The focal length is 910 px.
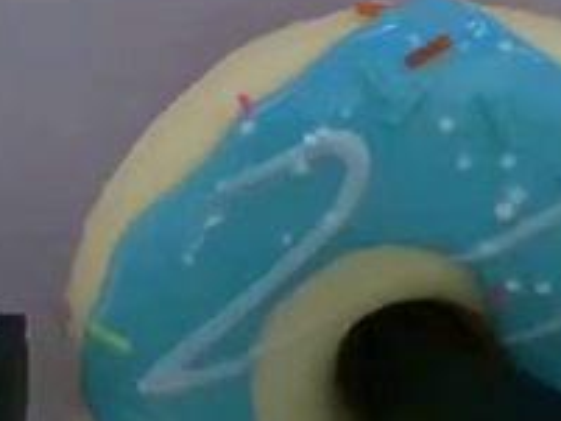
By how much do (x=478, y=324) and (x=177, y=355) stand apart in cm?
3.2

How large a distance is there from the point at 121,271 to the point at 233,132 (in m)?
0.018

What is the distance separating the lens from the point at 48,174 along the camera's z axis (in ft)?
0.364

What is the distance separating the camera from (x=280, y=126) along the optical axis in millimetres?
86

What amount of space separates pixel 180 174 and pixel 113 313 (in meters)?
0.016

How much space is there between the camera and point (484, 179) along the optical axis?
87mm

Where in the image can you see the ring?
(185, 361)

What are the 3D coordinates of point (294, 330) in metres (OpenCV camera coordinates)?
(0.001, 0.012, 0.091)

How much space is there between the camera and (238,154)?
87 mm

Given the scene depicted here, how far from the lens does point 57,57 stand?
0.109 meters

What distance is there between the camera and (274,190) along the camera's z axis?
0.284 ft

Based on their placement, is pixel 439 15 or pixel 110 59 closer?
pixel 439 15

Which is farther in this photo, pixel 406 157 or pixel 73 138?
pixel 73 138

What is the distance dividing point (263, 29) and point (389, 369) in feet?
0.141

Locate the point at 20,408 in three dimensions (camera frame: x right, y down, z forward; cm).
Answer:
(-2.8, 2.2, 9.6)

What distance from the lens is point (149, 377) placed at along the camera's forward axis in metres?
0.091

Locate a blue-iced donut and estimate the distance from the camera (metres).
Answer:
(534, 288), 0.090 metres

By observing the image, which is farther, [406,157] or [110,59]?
[110,59]

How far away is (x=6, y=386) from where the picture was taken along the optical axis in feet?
0.286
